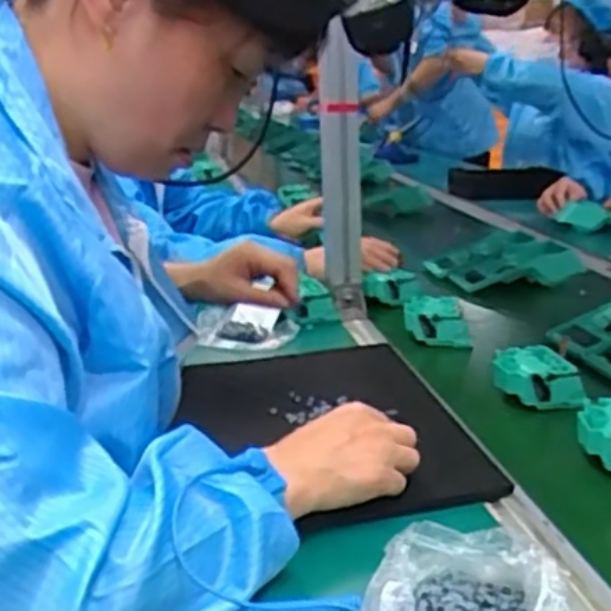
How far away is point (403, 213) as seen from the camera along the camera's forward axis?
192.5cm

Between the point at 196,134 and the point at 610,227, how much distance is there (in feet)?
3.889

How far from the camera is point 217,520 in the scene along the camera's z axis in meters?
0.509

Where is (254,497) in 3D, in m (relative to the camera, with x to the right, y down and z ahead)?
(-0.030, 0.116, 0.517)

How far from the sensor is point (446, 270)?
4.356ft

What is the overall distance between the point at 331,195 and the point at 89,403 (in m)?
0.625

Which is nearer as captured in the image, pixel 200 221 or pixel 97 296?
pixel 97 296

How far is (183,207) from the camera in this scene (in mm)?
1600

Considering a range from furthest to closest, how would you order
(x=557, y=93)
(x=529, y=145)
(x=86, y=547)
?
(x=529, y=145) > (x=557, y=93) > (x=86, y=547)

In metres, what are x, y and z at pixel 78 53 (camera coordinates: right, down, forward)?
(-0.149, -0.166, 0.595)

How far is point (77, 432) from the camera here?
50.7 centimetres

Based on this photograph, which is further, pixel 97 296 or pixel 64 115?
pixel 64 115

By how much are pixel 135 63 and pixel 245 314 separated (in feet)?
1.521

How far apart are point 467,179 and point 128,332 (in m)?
1.847

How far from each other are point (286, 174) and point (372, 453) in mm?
2299

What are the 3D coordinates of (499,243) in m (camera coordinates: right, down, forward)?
(0.313, -0.100, 1.372)

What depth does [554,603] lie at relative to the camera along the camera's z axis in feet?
1.501

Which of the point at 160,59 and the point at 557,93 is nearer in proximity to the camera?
the point at 160,59

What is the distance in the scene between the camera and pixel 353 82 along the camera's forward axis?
3.297 feet

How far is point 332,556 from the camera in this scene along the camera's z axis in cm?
59.0

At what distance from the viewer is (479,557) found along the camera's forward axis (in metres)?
0.510

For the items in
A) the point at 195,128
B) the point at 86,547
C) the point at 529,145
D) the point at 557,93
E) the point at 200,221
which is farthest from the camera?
the point at 529,145

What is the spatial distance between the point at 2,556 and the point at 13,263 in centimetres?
15.2
